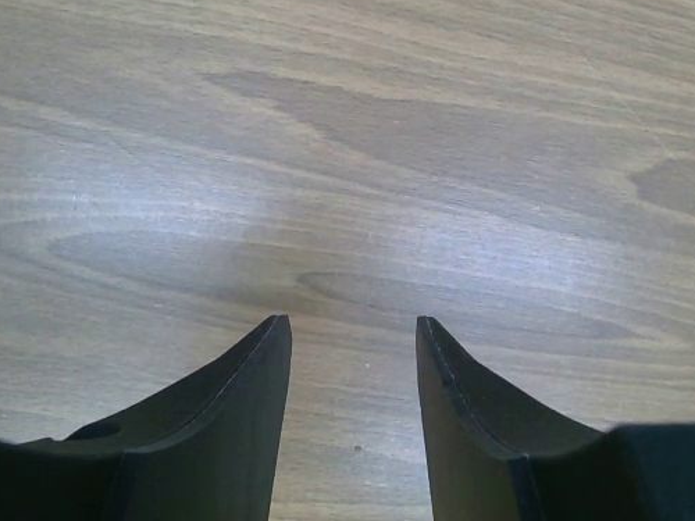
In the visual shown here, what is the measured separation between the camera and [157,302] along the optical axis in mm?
218

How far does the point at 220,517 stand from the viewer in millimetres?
81

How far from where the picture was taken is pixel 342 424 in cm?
22.9

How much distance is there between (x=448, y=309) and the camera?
0.233m

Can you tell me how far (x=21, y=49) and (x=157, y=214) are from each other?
78 mm

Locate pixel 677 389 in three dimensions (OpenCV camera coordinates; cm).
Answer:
(15.7, 6.1, 24.9)

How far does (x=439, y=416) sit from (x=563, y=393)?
0.176 meters

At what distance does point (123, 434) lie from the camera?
0.072 metres

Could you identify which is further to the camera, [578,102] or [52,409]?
[578,102]

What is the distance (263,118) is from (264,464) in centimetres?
14.8

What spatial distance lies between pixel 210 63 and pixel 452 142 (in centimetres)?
10.3

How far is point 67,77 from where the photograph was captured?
0.692 feet

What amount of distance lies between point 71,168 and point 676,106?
26.2 centimetres

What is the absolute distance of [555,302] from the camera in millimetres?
239

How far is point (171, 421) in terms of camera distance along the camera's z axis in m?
0.079

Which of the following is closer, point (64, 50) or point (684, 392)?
point (64, 50)

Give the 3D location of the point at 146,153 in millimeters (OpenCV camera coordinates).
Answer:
(-78, -42, 215)

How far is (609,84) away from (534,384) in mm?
139

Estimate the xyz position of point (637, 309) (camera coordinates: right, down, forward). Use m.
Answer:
(0.134, 0.023, 0.244)

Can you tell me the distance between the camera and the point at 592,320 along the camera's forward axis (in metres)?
0.242

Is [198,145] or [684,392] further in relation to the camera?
[684,392]
